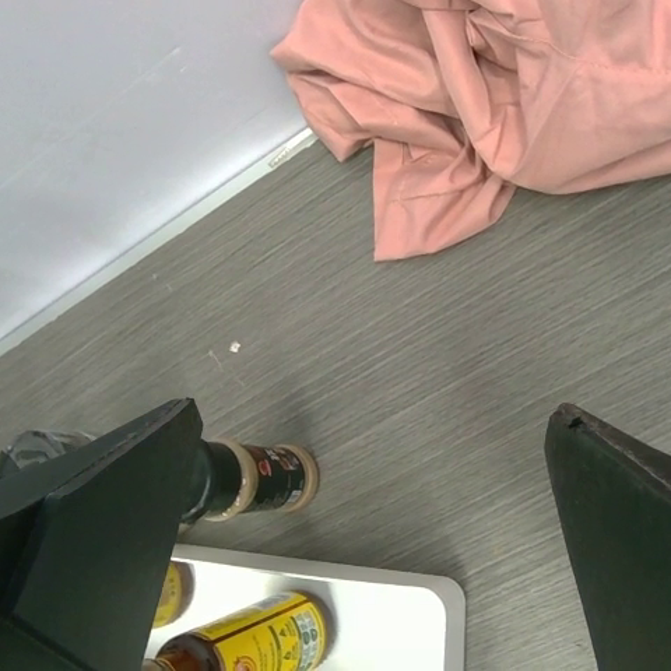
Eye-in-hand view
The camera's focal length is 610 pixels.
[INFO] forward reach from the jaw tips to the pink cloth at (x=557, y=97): 18.3 cm
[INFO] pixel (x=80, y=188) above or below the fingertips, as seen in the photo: above
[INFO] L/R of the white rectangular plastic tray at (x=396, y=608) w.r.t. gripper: right
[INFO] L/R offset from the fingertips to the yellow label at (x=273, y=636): left 4.8 cm
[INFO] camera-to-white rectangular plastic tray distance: 33.1 cm
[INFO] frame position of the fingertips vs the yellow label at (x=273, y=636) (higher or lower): higher
